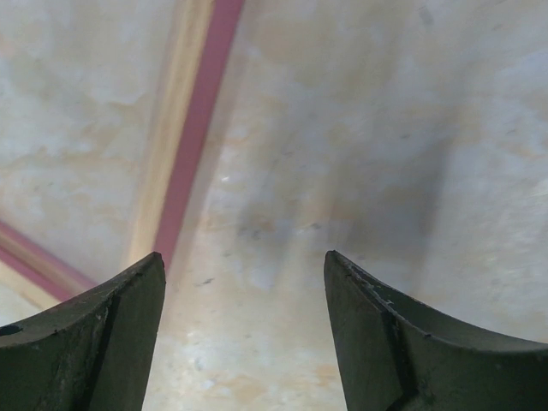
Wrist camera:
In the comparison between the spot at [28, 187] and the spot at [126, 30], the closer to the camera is the spot at [126, 30].
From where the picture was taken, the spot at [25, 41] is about 188 millimetres away.
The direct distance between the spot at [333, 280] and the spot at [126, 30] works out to 143 millimetres.
